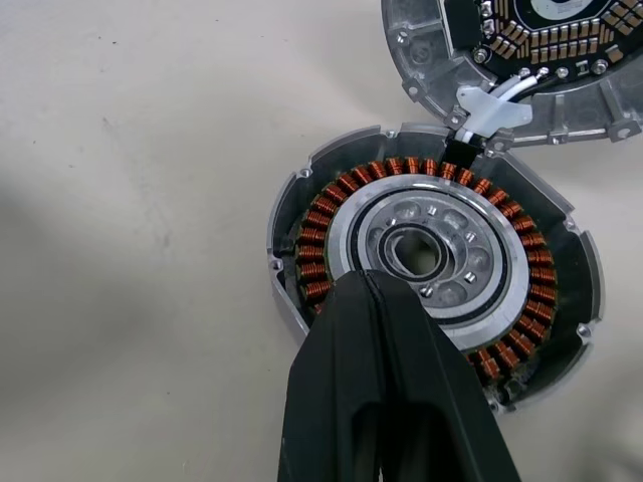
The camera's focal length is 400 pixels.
Is the distance from the camera to point [292, 398] greater than the distance to the motor housing at [431, 262]? (yes/no) Answer: no
From point [395, 48], how far is the motor housing at [431, 262]? Answer: roughly 7 cm
I want to know how far point [395, 48] is from the camera. Answer: roughly 12 cm
At what distance from the camera does point [194, 400] appear? Answer: roughly 12 cm
How far is point [116, 289] from me, looking through this camera? Answer: roughly 13 cm
How distant is point [292, 398] from point [194, 400]? Answer: roughly 7 cm
Give me the range from the camera to point [285, 194]. Answer: roughly 12 cm
how far point [536, 230] from point [285, 194] Answer: roughly 8 cm
